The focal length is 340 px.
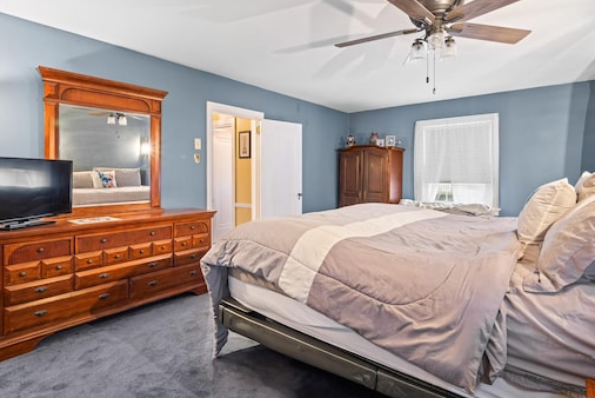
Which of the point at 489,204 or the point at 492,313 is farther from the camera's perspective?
the point at 489,204

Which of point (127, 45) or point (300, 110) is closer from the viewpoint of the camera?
point (127, 45)

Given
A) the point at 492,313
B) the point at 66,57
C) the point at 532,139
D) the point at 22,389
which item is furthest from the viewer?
the point at 532,139

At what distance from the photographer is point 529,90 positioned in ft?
15.3

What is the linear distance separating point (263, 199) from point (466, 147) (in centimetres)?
322

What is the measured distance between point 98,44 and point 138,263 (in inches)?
80.5

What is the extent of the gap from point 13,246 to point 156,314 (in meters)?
1.20

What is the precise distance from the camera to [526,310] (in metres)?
1.26

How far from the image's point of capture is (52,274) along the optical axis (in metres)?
2.44

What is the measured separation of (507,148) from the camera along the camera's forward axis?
16.1 feet

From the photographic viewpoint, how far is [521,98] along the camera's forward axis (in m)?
4.73

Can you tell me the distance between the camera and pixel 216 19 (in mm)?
2599

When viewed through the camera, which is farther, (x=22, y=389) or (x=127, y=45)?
(x=127, y=45)

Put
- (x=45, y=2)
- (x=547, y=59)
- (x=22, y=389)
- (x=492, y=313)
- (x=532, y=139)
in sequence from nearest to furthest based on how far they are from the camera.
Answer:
1. (x=492, y=313)
2. (x=22, y=389)
3. (x=45, y=2)
4. (x=547, y=59)
5. (x=532, y=139)

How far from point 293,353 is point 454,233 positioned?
1.31 metres

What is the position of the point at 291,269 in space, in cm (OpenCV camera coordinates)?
(-3, 36, 178)

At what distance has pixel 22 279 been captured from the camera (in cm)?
230

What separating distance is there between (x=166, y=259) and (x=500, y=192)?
4.64 metres

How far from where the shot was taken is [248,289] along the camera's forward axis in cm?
204

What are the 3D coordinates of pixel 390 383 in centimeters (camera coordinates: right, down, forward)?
(41, 81, 154)

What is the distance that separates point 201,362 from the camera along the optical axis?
224 centimetres

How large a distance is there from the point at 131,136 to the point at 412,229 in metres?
2.77

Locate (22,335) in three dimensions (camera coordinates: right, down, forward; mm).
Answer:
(-1855, 910, 2314)
